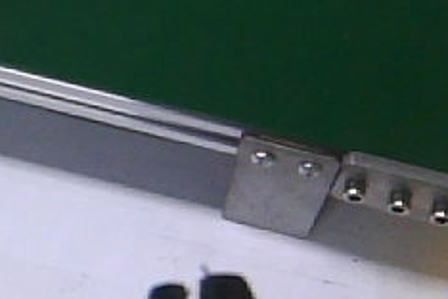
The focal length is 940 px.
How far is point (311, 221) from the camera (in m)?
0.343
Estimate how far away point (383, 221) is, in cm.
36.5
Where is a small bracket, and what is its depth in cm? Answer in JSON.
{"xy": [282, 181], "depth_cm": 32.2}
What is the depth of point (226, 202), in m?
0.349
